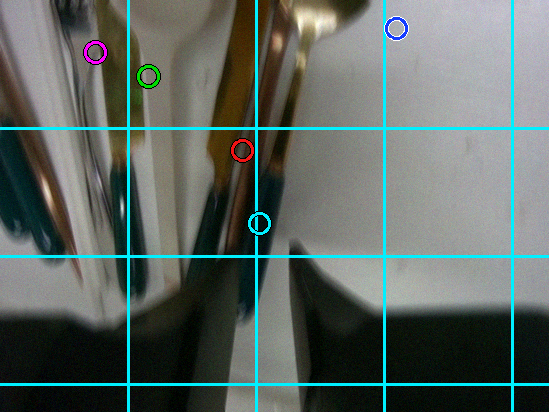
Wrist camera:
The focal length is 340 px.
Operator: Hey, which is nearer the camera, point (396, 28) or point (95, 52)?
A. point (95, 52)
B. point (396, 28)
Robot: B
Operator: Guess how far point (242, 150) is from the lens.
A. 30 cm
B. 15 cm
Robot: B
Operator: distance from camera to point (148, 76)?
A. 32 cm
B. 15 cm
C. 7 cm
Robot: B
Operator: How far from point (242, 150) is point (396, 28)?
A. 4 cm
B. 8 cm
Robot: B
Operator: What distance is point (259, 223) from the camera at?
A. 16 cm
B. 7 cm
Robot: A
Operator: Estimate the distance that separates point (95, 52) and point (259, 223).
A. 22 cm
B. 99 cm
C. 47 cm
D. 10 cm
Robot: D
